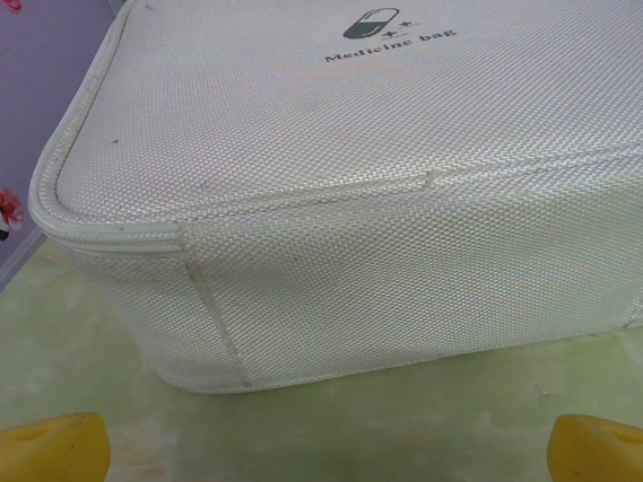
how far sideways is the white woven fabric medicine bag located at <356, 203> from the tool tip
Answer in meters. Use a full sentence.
With respect to the gripper tips, the lateral displacement of the white woven fabric medicine bag located at <356, 203> is 0.007 m right.
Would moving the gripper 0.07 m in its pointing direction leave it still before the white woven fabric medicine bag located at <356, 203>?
Nope.
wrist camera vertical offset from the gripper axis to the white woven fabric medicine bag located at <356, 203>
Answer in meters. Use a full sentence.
In the gripper's frame, the white woven fabric medicine bag located at <356, 203> sits relative to its pointing line, up or down, at 0.029 m up.
